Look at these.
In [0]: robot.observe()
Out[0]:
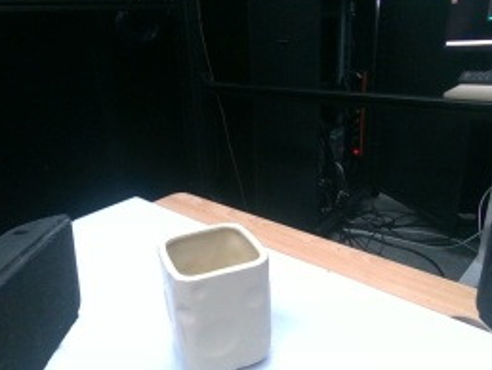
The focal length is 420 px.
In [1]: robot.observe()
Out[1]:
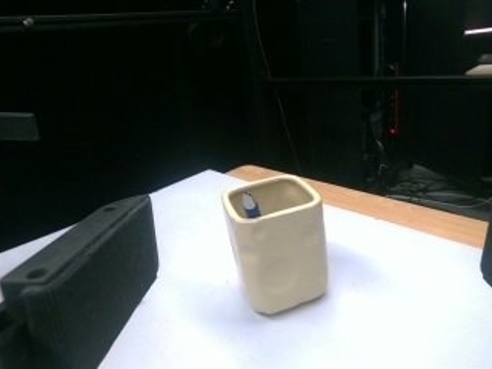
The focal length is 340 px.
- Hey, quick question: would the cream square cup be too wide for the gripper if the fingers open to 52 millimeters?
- Yes
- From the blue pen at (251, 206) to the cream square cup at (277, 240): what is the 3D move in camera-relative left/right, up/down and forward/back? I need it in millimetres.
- 20 millimeters right / 30 millimeters down / 18 millimeters forward
